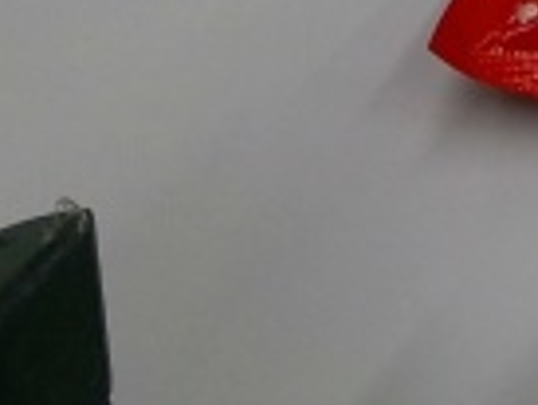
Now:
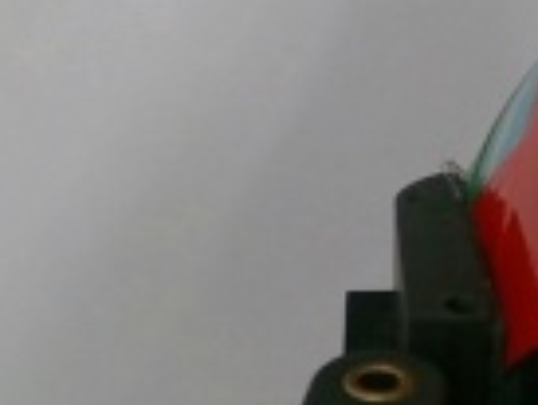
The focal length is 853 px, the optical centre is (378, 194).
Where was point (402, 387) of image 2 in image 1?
on the gripper
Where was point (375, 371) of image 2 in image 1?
on the gripper
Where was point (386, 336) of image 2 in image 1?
on the gripper
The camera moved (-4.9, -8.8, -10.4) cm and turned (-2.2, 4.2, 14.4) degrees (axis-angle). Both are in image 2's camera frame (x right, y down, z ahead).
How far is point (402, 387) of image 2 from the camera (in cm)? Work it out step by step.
In image 1: it moves with the camera, so can't triangulate
Depth by eye ≈ 7.5 cm
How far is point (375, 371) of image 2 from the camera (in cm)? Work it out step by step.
In image 1: it moves with the camera, so can't triangulate
Depth by eye ≈ 7.7 cm
